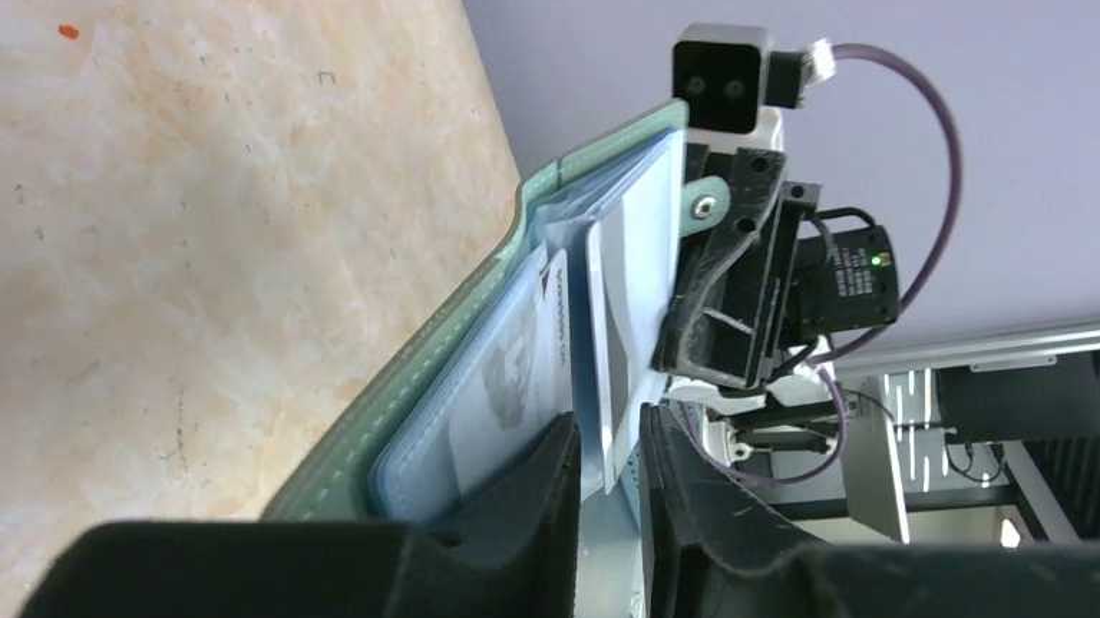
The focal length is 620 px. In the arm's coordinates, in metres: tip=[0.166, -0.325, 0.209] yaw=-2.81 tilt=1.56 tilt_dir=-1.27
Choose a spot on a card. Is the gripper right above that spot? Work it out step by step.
Card: at (598, 340)
Going straight down, the gripper lands at: (27, 515)
Error right in the image: about -0.013 m (measured in the arm's xy plane; from this camera angle, the point appears right of the landing spot)
Error up in the image: about 0.015 m
Image right, in the arm's axes = (cos(yaw), sin(yaw)) = (cos(-2.81), sin(-2.81)) = (-0.946, -0.326)
Image up, in the arm's axes = (-sin(yaw), cos(yaw)) = (0.326, -0.946)
Move = error right * image right + error up * image up = -0.013 * (-0.946, -0.326) + 0.015 * (0.326, -0.946) = (0.017, -0.010) m
Goal = tip + move = (0.166, -0.325) + (0.017, -0.010) = (0.183, -0.335) m
Distance to move = sqrt(0.017^2 + (-0.010)^2) = 0.01972 m
Lined up (within 0.02 m)? 0.01972 < 0.02, so yes
